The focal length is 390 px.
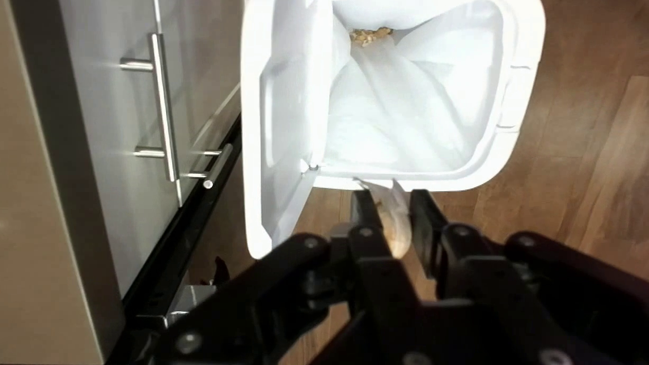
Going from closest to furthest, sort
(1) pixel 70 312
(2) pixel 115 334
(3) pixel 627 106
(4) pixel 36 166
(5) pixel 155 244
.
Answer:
(4) pixel 36 166, (1) pixel 70 312, (2) pixel 115 334, (5) pixel 155 244, (3) pixel 627 106

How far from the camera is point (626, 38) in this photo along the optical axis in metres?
1.156

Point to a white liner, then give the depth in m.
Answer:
(385,127), 0.724 m

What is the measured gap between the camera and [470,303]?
9.8 cm

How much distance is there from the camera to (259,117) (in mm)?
300

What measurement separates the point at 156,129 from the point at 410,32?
0.650 meters

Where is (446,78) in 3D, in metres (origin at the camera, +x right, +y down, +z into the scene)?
(0.228, -0.195, 0.725)

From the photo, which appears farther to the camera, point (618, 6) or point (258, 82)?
point (618, 6)

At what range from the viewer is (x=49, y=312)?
26.5 cm

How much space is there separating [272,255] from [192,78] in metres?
0.423

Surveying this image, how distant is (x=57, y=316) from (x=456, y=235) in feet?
0.908

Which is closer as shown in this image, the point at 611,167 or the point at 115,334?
the point at 115,334

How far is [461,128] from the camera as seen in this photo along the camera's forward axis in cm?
67.8

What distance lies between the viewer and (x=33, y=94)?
0.201m

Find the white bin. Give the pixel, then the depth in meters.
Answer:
[526,94], 0.569 meters

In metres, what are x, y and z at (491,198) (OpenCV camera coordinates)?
(0.597, 0.058, 1.393)

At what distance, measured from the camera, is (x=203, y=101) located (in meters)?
0.522

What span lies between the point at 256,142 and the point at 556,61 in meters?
1.206

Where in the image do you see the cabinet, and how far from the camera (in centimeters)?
[105, 121], 29.6 centimeters

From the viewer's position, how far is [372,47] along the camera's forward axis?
914 millimetres
